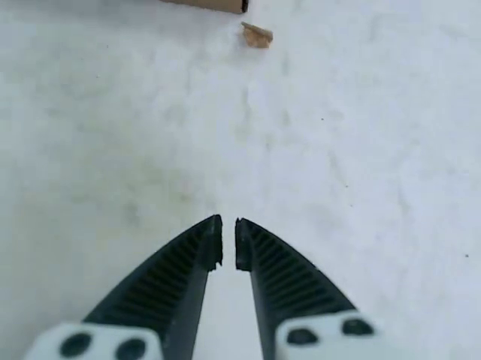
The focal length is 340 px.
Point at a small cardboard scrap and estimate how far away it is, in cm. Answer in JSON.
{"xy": [255, 35], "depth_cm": 20.5}
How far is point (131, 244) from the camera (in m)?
0.186
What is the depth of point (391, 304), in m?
0.185
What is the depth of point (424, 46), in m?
0.209
